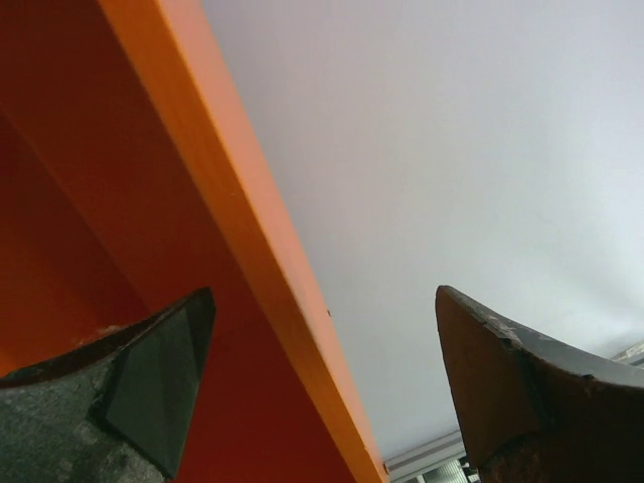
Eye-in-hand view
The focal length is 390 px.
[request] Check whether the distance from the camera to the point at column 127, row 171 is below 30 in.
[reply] yes
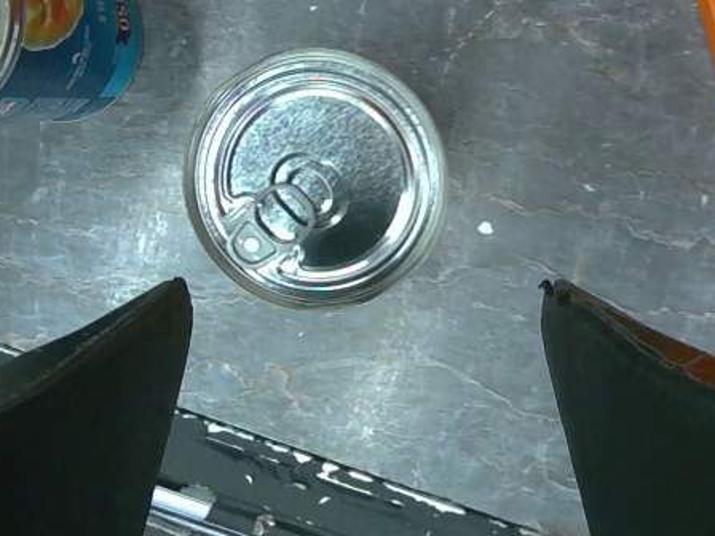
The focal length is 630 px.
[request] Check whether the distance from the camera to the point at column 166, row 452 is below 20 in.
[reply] yes
